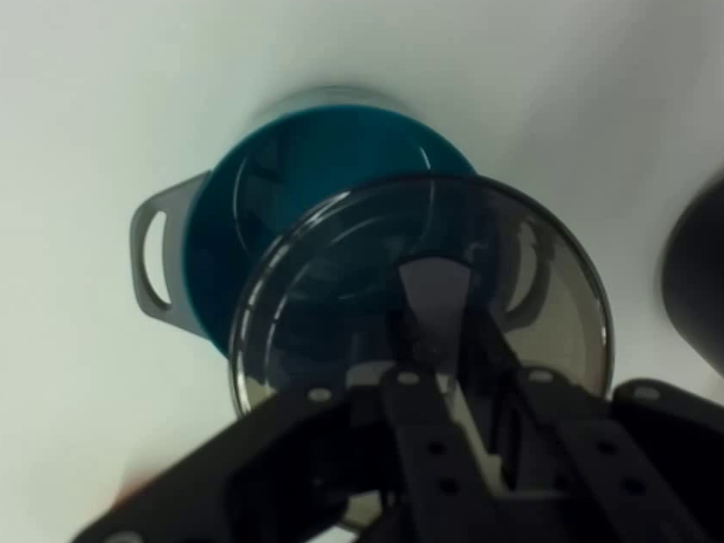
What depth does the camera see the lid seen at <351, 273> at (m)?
0.181m.
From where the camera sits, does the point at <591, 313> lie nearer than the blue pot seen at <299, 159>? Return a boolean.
True
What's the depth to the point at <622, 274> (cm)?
31.9cm.
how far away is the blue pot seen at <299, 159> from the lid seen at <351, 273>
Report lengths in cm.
11.7cm.
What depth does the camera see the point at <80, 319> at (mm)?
311mm.
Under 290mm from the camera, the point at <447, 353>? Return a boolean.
True
